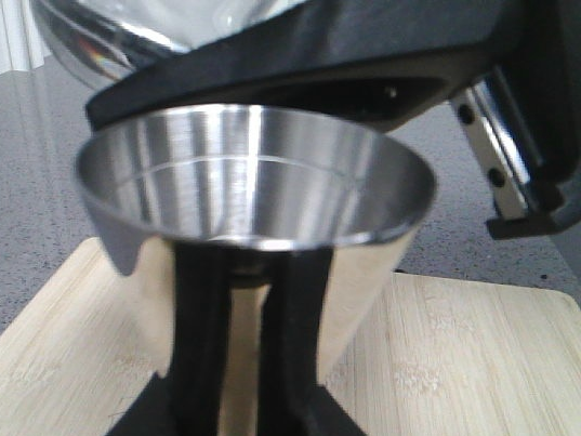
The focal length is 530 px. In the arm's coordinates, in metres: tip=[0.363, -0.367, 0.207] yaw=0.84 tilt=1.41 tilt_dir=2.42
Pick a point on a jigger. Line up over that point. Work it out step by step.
Jigger: at (250, 205)
Where the gripper would land: (233, 389)
Offset right in the image ≈ 0.004 m
Offset up in the image ≈ 0.005 m
Image right, in the arm's axes = (cos(yaw), sin(yaw)) = (cos(0.84), sin(0.84)) = (0.667, 0.745)
Image up, in the arm's axes = (-sin(yaw), cos(yaw)) = (-0.745, 0.667)
Move = offset right × image right + offset up × image up = 0.004 × (0.667, 0.745) + 0.005 × (-0.745, 0.667) = (-0.001, 0.006) m
Goal = tip + move = (0.363, -0.367) + (-0.001, 0.006) = (0.362, -0.361) m
Distance to move = √((-0.001)² + 0.006²) = 0.006 m
Already lined up (within 0.02 m)? 0.006 < 0.02, so yes
